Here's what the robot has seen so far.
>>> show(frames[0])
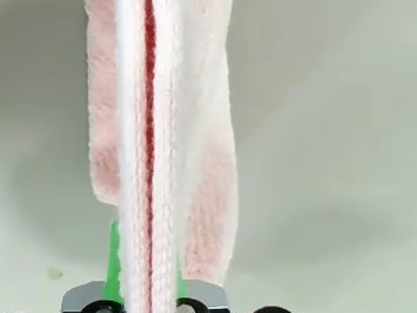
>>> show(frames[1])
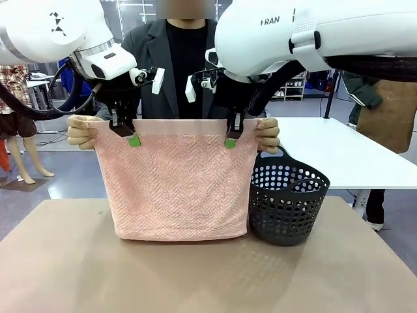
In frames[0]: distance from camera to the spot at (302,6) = 45 cm.
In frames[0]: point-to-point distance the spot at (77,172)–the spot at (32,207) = 7 cm.
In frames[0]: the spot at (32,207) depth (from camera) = 54 cm.
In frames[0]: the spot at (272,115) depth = 48 cm.
